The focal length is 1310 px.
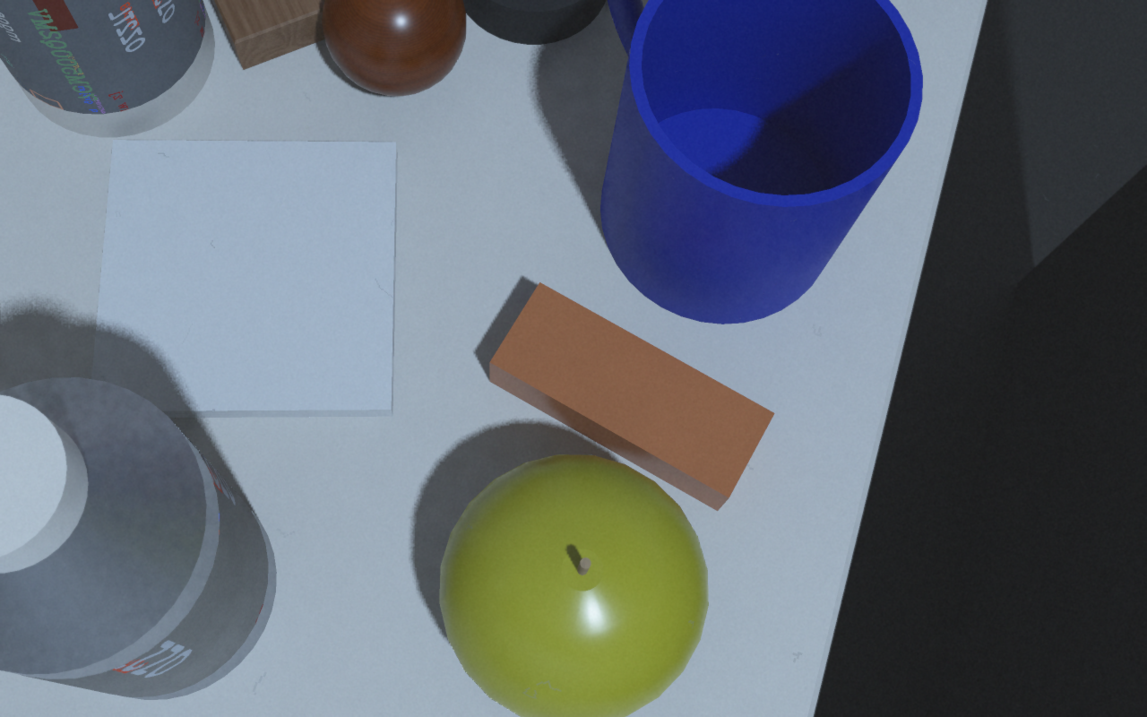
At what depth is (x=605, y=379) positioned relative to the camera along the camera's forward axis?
0.36 metres

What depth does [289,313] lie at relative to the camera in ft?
1.24

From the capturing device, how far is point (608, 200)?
1.243 ft

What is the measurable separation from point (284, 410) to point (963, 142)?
1104 millimetres

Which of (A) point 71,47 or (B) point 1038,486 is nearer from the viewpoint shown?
(A) point 71,47

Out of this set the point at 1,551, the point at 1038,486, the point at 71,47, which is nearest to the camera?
the point at 1,551

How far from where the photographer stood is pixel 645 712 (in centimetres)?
35.7

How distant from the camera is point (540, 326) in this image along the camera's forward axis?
1.210 ft

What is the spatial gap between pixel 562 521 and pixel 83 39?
181 millimetres

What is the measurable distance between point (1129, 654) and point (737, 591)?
536mm

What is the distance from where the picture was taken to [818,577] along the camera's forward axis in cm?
37.1

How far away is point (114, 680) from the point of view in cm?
28.9

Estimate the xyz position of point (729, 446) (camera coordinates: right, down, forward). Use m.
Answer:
(0.043, 0.024, 0.362)

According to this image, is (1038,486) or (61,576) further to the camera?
(1038,486)

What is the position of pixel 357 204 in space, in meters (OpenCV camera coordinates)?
(-0.064, -0.046, 0.389)

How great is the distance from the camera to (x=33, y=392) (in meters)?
0.27

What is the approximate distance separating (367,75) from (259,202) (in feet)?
0.16
